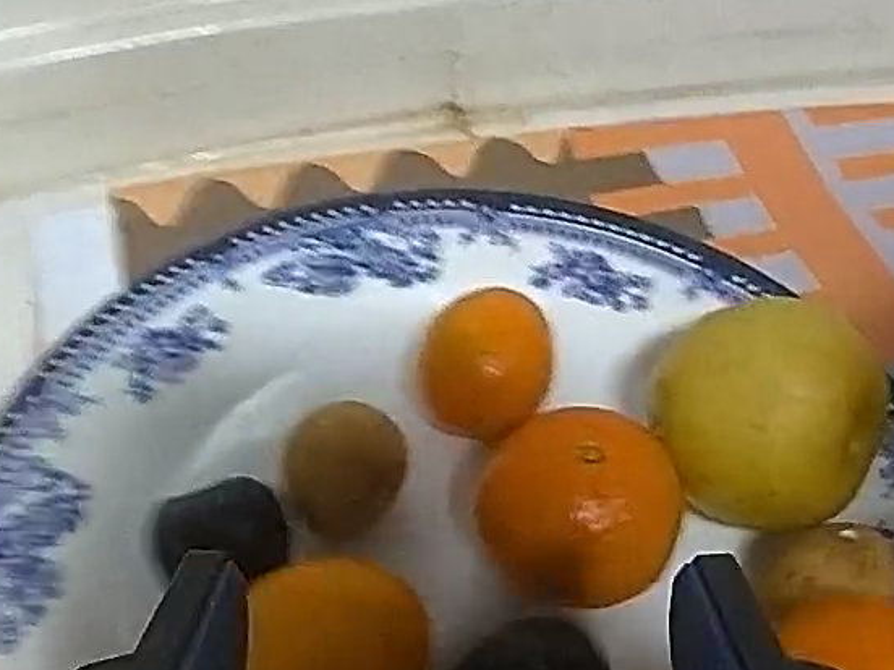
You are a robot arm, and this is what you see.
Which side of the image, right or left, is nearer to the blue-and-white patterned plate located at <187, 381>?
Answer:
Left.
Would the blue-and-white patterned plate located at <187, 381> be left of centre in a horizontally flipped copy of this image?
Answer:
No.
